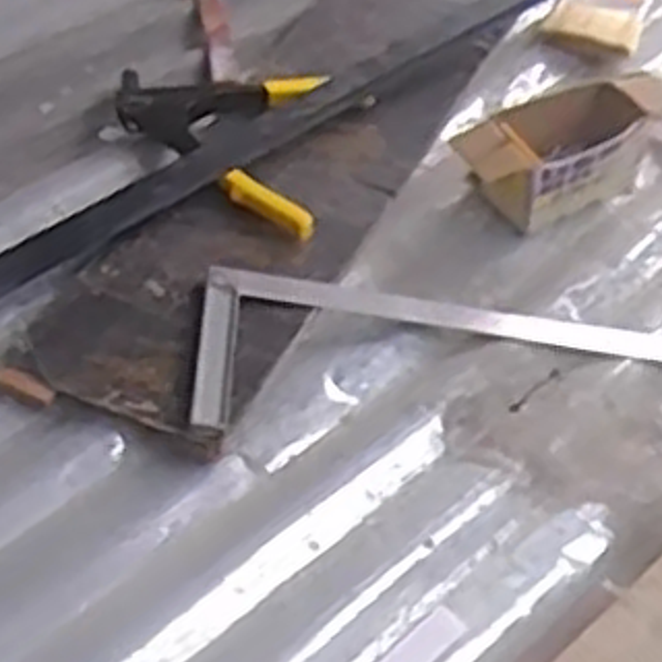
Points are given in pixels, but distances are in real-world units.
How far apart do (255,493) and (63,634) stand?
0.191m

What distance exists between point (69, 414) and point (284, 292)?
0.736 ft

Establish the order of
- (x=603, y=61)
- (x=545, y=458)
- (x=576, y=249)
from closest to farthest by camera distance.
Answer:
(x=545, y=458) < (x=576, y=249) < (x=603, y=61)

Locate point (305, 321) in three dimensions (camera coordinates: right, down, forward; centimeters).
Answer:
(-2.3, -0.8, 113.7)

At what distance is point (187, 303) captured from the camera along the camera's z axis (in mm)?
1130

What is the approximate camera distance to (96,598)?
94.7 cm

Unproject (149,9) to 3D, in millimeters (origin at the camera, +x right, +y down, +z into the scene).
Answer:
(-212, -376, 1516)

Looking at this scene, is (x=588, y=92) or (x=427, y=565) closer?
(x=427, y=565)

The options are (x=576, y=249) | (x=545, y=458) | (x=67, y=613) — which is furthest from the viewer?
(x=576, y=249)

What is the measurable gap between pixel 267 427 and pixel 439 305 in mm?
220

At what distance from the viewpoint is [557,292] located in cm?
122.0

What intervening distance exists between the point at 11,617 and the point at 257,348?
308 mm

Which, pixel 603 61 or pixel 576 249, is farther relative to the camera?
pixel 603 61

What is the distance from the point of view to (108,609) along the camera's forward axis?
0.943 m

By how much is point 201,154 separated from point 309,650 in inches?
20.04

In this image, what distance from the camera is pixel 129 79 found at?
1354 millimetres

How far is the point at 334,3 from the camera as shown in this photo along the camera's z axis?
1.508 meters

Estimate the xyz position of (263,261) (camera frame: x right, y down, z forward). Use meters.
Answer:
(-0.061, -0.062, 1.169)

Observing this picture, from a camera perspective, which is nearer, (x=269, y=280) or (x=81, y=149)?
(x=269, y=280)

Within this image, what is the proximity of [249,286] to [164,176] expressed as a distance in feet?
0.494

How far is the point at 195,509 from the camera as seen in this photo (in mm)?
1010

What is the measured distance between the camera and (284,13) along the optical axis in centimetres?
149.8

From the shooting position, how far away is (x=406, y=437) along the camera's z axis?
1.069m
